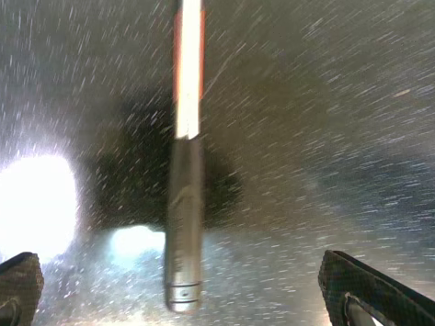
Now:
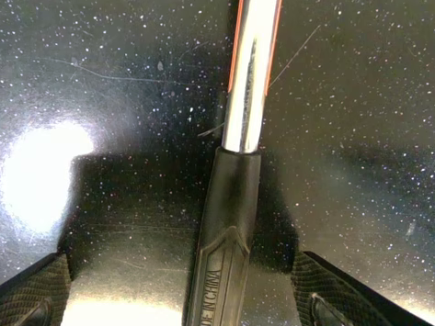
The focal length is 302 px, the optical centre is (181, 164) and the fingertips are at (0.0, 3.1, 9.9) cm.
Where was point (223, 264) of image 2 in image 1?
[184, 213]
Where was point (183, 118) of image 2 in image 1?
[153, 135]
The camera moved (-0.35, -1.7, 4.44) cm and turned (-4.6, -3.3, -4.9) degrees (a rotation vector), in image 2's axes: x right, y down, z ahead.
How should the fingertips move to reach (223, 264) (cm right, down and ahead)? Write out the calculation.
Match in image 1: (184, 213)
Lens distortion: small
Corrected for the turn = (184, 213) rotated by (4.6, 3.3, 4.9) degrees = (198, 189)
Parallax in y = 189 - 264 = -75 px
Pixels from centre = 189 - 164 = 25 px
Depth = (focal length * move down - pixels from centre * move ahead) / parallax = (302 * (-1.7) - 25 * 4.44) / (-75) = (-513.4 - 111) / (-75) = -624.4 / (-75) = 8.3 cm
Right of the camera = (x - centre x) * depth / focal length = (223 - 181) * 8.3 / 302 = 1.2 cm
Down from the camera = (y - centre y) * depth / focal length = (264 - 164) * 8.3 / 302 = 2.7 cm
Offset = (right, down, depth) - fingertips = (1.2, 2.7, 8.3) - (0.0, 3.1, 9.9) = (1.2, -0.4, -1.6) cm
Between the fingers? maybe
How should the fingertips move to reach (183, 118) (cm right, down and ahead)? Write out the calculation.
Match in image 1: (153, 135)
Lens distortion: small
Corrected for the turn = (153, 135) rotated by (4.6, 3.3, 4.9) degrees = (174, 109)
Parallax in x = 174 - 183 = -9 px, too small to triangulate
Depth ~ 8.6 cm
Right of the camera = (x - centre x) * depth / focal length = (183 - 181) * 8.6 / 302 = 0.1 cm
Down from the camera = (y - centre y) * depth / focal length = (118 - 164) * 8.6 / 302 = -1.3 cm
Offset = (right, down, depth) - fingertips = (0.1, -1.3, 8.6) - (0.0, 3.1, 9.9) = (0.1, -4.4, -1.3) cm
Between the fingers? no
